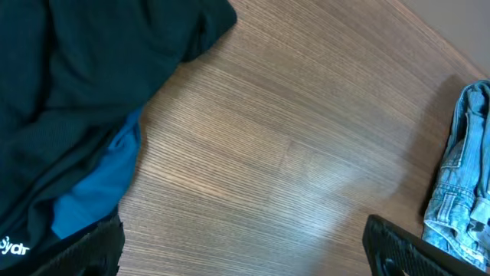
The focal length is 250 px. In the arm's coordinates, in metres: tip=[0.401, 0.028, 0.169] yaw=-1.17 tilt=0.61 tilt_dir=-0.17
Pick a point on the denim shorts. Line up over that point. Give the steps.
Denim shorts: pixel (456, 229)
Spot straight below the gripper: (184, 176)
Error right in the image ≈ 0.398 m
Error up in the image ≈ -0.089 m
Image right, in the arm's axes = (cos(yaw), sin(yaw)) = (cos(-1.17), sin(-1.17)) = (0.390, -0.921)
Image up, in the arm's axes = (-sin(yaw), cos(yaw)) = (0.921, 0.390)
Move = error right × image right + error up × image up = 0.398 × (0.390, -0.921) + (-0.089) × (0.921, 0.390) = (0.073, -0.401) m
Target = tip + move = (0.401, 0.028) + (0.073, -0.401) = (0.474, -0.373) m
Distance to move = √(0.073² + (-0.401)²) = 0.408 m
Lined up before moving (within 0.02 m)? 0.408 ≥ 0.02, so no
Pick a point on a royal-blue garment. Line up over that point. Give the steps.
Royal-blue garment: pixel (86, 204)
Spot straight below the gripper: (184, 176)
Error right in the image ≈ -0.084 m
Error up in the image ≈ -0.017 m
Image right, in the arm's axes = (cos(yaw), sin(yaw)) = (cos(-1.17), sin(-1.17)) = (0.390, -0.921)
Image up, in the arm's axes = (-sin(yaw), cos(yaw)) = (0.921, 0.390)
Move = error right × image right + error up × image up = -0.084 × (0.390, -0.921) + (-0.017) × (0.921, 0.390) = (-0.048, 0.071) m
Target = tip + move = (0.401, 0.028) + (-0.048, 0.071) = (0.353, 0.099) m
Distance to move = √((-0.048)² + 0.071²) = 0.086 m
Lined up before moving (within 0.02 m)? 0.086 ≥ 0.02, so no
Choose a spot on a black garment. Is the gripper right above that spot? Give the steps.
Black garment: pixel (93, 52)
Spot straight below the gripper: (184, 176)
Error right in the image ≈ -0.075 m
Error up in the image ≈ 0.099 m
Image right, in the arm's axes = (cos(yaw), sin(yaw)) = (cos(-1.17), sin(-1.17)) = (0.390, -0.921)
Image up, in the arm's axes = (-sin(yaw), cos(yaw)) = (0.921, 0.390)
Move = error right × image right + error up × image up = -0.075 × (0.390, -0.921) + 0.099 × (0.921, 0.390) = (0.062, 0.108) m
Target = tip + move = (0.401, 0.028) + (0.062, 0.108) = (0.463, 0.136) m
Distance to move = √(0.062² + 0.108²) = 0.125 m
Lined up (within 0.02 m)? 0.125 ≥ 0.02, so no
